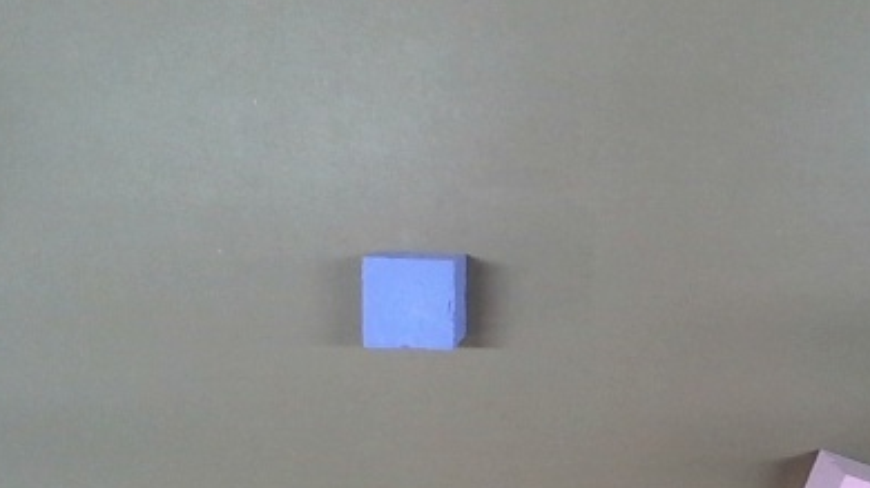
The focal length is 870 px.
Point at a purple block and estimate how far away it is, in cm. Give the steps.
Pixel: (416, 293)
Edge pixels: (362, 301), (465, 301)
Apparent size = 465 - 362 = 103 px
True size ≈ 6.6 cm
Distance from the camera = focal length * true size / apparent size = 870 * 6.6 / 103 = 55.7 cm
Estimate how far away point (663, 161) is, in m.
0.591
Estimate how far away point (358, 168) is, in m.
0.600
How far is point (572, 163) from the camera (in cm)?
59.4
